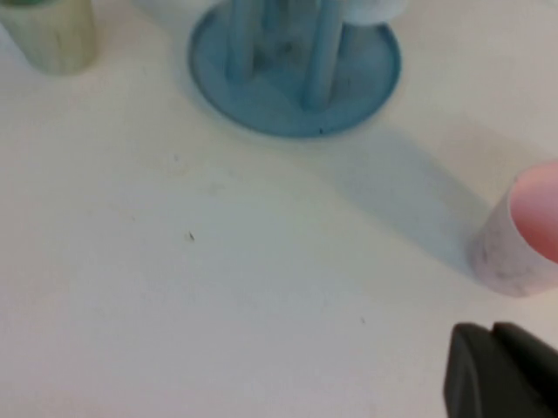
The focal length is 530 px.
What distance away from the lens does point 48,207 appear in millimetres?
404

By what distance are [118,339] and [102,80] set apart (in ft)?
0.775

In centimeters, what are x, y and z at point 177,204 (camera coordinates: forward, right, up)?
(41.5, -7.8, 1.3)

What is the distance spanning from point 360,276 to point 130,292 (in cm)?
16.9

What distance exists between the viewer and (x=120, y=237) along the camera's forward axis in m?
0.398

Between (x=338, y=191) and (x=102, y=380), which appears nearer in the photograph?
(x=102, y=380)

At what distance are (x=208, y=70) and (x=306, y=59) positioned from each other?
9.2cm

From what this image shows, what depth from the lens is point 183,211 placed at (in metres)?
0.412

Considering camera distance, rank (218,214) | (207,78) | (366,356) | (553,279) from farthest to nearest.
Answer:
(207,78) → (218,214) → (366,356) → (553,279)

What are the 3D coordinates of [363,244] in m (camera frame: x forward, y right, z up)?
(0.409, 0.066, -0.018)

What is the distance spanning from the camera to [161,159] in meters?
0.433

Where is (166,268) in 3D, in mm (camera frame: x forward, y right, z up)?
(389, -82, -35)

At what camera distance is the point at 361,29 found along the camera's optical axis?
46.6 centimetres

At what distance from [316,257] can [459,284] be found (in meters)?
0.108

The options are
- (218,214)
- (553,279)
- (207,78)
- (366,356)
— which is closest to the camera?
(553,279)

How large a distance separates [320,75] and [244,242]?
147 mm

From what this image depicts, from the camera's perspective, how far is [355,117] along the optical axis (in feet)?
1.526

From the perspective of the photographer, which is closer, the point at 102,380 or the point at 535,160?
the point at 102,380

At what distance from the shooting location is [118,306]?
0.373 m

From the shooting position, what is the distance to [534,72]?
1.644ft

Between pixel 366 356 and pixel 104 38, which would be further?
pixel 104 38

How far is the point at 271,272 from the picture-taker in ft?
1.294

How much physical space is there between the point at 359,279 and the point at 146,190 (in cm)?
18.0
